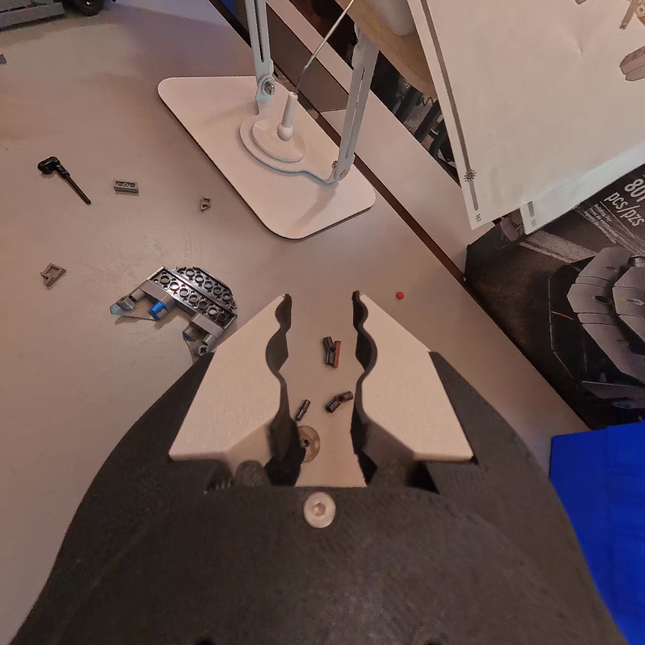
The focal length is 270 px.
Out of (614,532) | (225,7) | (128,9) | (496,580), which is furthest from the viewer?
(225,7)

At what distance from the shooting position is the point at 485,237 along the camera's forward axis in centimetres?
34.9

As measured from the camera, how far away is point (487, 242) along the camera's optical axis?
339 mm

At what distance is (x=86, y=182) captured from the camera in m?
0.214

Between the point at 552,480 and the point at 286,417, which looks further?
the point at 552,480

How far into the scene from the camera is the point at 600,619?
0.041 metres

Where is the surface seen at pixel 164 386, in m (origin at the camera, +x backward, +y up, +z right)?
(-0.179, -0.042, -0.104)

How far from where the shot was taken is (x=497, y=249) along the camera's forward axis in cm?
31.5

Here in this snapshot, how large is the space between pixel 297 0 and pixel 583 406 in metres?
2.576

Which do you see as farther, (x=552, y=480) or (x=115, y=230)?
(x=552, y=480)

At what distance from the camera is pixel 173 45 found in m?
0.317

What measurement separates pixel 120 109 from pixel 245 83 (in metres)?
0.156

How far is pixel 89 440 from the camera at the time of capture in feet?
0.507

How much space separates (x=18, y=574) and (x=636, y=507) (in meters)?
0.380

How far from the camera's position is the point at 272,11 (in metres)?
0.444

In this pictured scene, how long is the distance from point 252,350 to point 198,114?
0.316m

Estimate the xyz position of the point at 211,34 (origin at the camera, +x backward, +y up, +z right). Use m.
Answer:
(-0.354, 0.377, -0.145)
